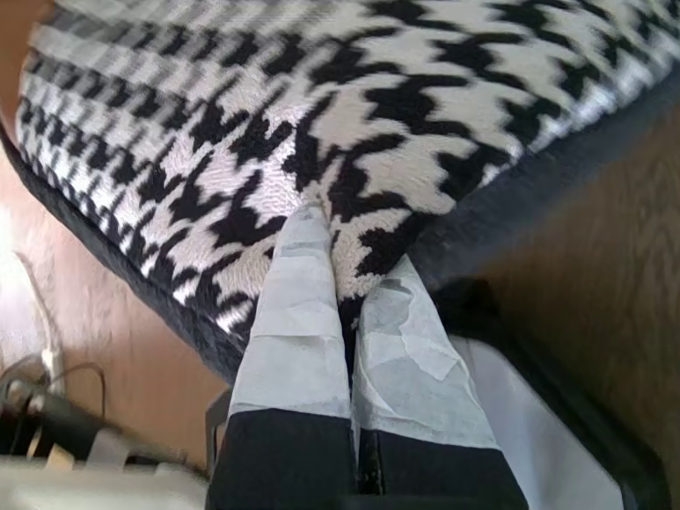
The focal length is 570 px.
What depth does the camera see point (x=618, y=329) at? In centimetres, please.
64.8
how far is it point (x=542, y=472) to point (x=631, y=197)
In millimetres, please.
302
